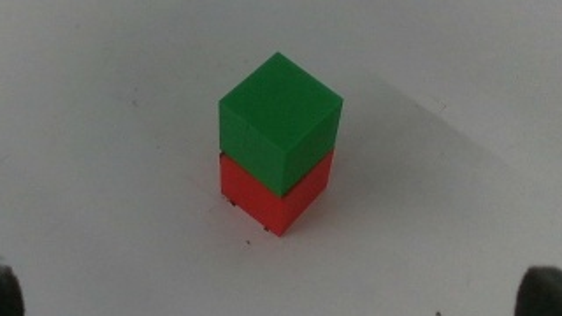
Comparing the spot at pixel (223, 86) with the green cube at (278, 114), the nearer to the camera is the green cube at (278, 114).
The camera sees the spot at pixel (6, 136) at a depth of 53.4 cm.
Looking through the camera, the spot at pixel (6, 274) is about 10.9 cm away.
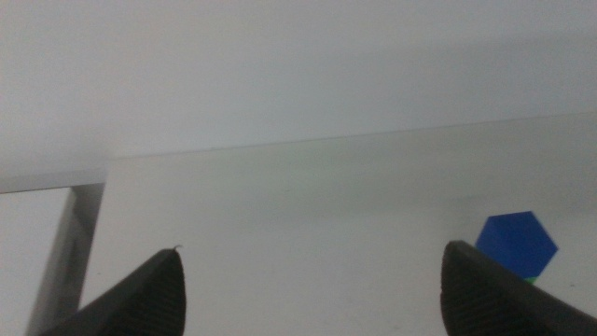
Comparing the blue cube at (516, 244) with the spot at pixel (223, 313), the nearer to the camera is the blue cube at (516, 244).
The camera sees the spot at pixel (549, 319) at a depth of 7.6 cm.
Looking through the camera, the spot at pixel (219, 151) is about 73.4 cm away.
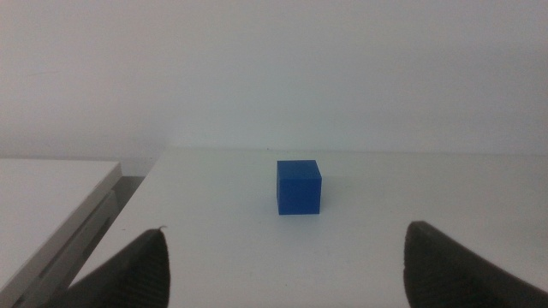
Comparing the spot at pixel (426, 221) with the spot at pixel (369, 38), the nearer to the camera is the spot at pixel (426, 221).
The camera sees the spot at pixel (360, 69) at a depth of 57.8 cm.
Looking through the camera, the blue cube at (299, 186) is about 44.3 cm away.
